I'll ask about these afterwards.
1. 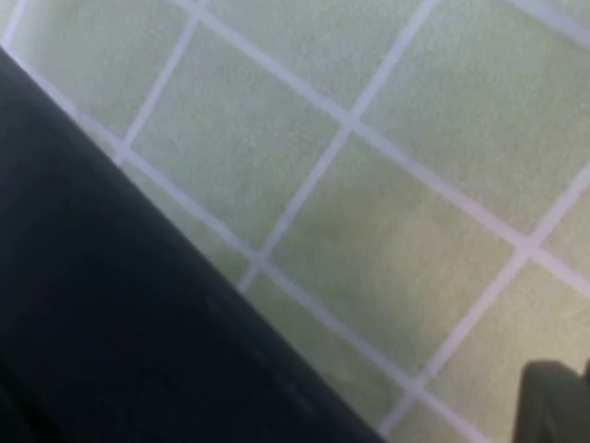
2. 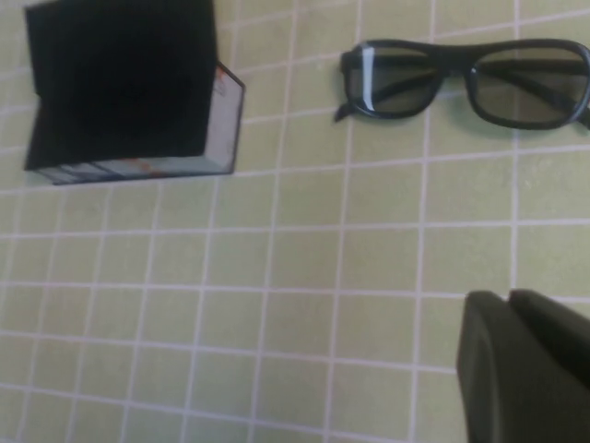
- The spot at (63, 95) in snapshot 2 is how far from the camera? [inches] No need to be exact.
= 17
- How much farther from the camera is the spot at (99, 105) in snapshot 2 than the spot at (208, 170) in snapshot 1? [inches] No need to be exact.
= 8
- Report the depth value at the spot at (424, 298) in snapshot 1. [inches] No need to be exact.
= 7
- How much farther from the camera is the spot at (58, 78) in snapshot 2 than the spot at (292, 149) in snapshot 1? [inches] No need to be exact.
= 9
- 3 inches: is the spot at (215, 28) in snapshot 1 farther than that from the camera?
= Yes
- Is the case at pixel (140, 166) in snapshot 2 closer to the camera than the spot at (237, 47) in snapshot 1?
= No
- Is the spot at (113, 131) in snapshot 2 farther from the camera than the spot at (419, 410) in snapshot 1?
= Yes
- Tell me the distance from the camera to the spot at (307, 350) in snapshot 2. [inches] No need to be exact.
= 13
